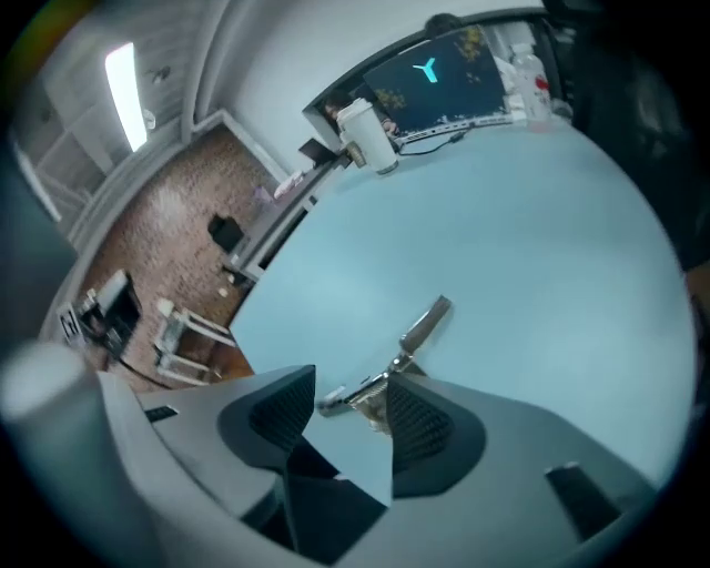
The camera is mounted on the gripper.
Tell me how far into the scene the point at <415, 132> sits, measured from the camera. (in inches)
17.3

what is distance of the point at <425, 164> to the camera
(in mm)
324

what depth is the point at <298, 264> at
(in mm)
386

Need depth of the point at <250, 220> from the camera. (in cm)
226.3

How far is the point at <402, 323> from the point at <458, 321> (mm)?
59

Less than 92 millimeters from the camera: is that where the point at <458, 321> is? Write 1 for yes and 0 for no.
0

